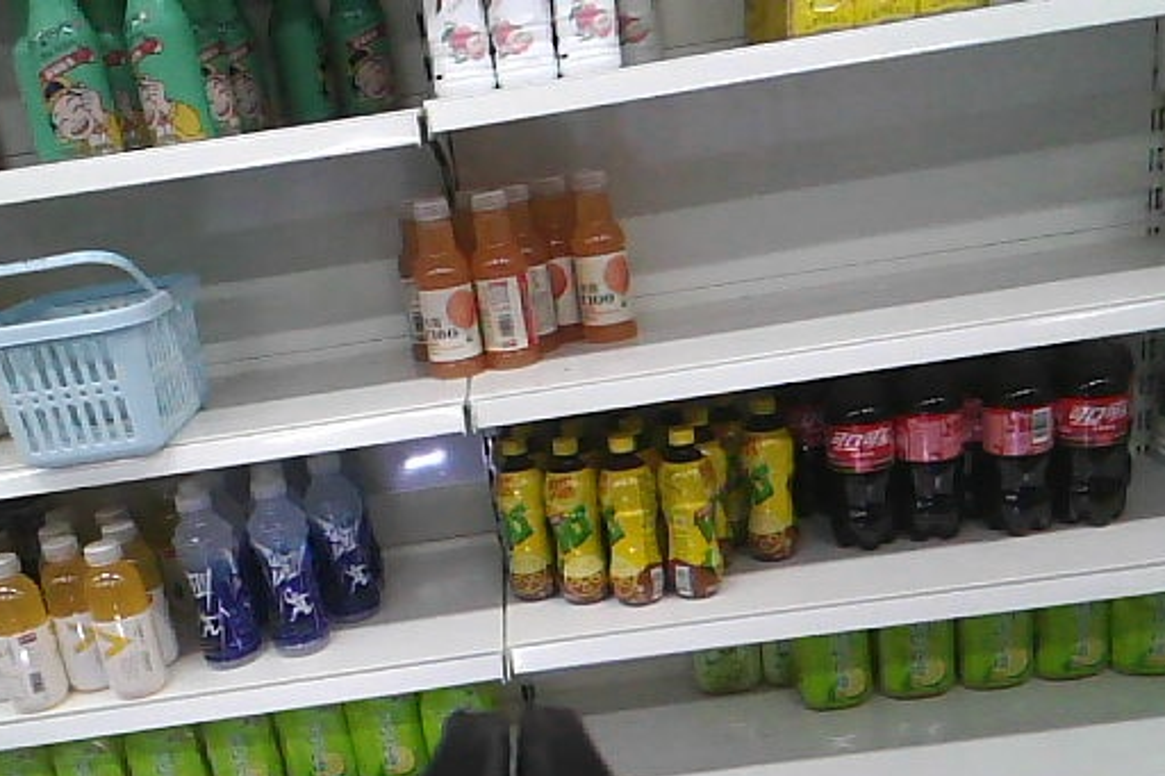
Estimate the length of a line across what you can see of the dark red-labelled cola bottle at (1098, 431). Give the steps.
Actual span ≈ 8.1 cm
Edge pixels: (1057, 430), (1130, 433)
Span in pixels = √((1130 − 1057)² + (433 − 430)²) = 73 px
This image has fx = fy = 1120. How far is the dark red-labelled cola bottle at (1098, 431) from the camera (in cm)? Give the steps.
Distance = focal length × actual span ÷ span in pixels = 1120 × 8.1 ÷ 73 = 124.3 cm
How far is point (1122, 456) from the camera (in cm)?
132.4
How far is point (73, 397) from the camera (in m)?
1.14
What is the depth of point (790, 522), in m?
1.38
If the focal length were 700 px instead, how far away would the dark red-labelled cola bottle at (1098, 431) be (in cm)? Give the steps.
Distance = focal length × actual span ÷ span in pixels = 700 × 8.1 ÷ 73 = 77.7 cm
